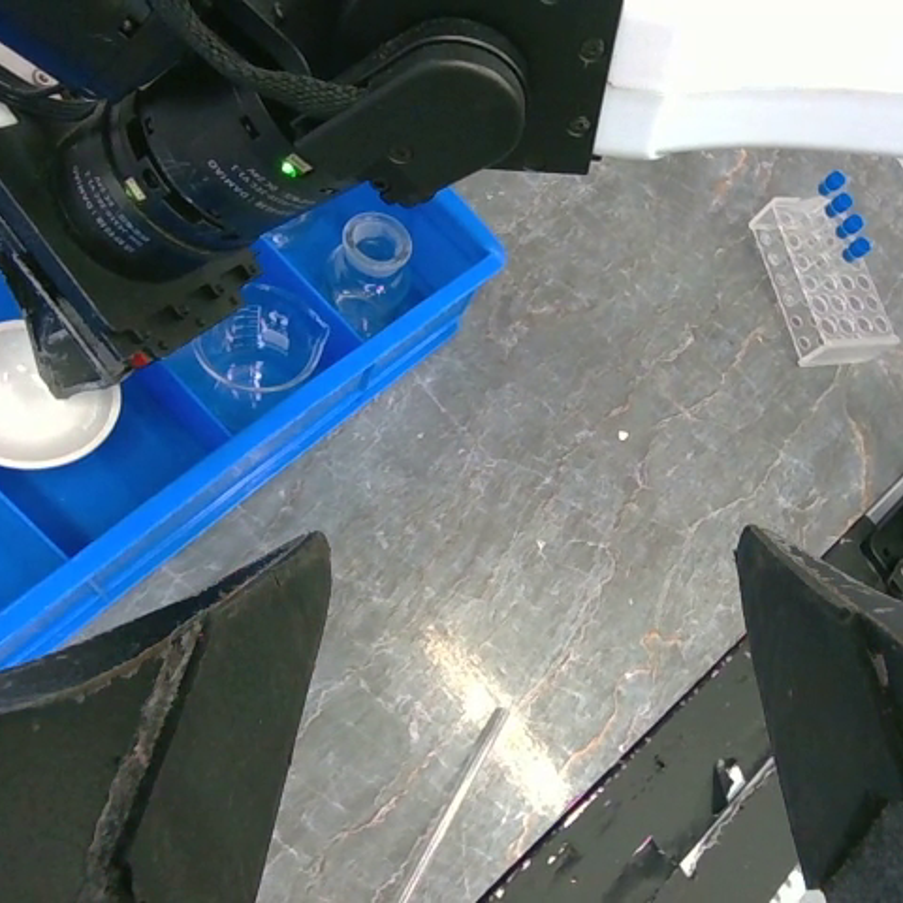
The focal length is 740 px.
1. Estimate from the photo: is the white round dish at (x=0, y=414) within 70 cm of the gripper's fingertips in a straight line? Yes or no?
yes
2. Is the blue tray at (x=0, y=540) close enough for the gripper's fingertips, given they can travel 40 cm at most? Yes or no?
yes
